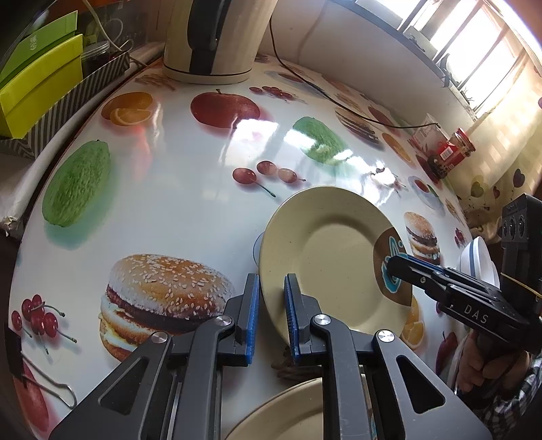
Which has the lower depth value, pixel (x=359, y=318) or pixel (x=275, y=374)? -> pixel (x=275, y=374)
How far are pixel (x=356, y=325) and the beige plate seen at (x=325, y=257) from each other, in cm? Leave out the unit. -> 6.0
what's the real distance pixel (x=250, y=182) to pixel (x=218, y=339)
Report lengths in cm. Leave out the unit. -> 13.3
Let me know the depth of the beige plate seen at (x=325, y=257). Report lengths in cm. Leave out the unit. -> 15.3
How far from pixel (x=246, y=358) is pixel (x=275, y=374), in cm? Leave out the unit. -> 7.3
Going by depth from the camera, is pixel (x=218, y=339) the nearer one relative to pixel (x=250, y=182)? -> yes
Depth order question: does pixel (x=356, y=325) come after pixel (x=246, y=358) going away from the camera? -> yes
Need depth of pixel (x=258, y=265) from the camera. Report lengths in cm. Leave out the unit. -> 12.4
